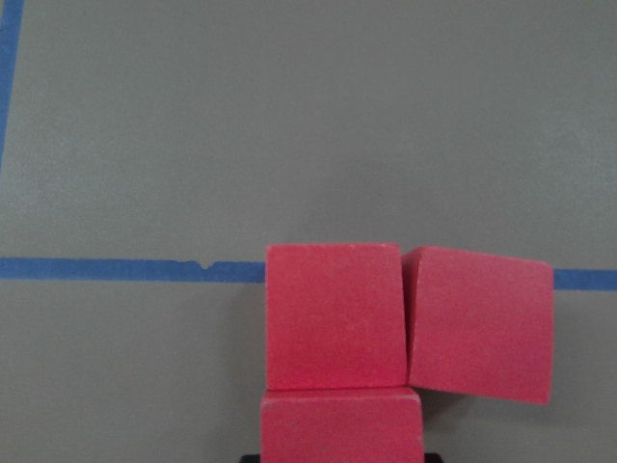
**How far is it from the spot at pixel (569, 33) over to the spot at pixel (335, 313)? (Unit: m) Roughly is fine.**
0.20

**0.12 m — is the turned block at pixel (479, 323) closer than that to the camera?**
no

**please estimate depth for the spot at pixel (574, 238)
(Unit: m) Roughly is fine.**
0.22

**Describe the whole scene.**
Three red blocks sit close together in the lower part of the view, with the one on the right turned slightly. Behind them is a plain grey surface marked with blue lines, one running across and another at the upper left. Small dark parts, probably gripper fingertips, show at the bottom edge.

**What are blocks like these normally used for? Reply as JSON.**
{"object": "block", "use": "stacking and building"}

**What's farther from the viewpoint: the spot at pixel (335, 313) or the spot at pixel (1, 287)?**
spot at pixel (1, 287)

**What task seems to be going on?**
A gripper seems to be picking up or placing a block beside other blocks.

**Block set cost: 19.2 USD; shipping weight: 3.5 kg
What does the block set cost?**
19.2 USD

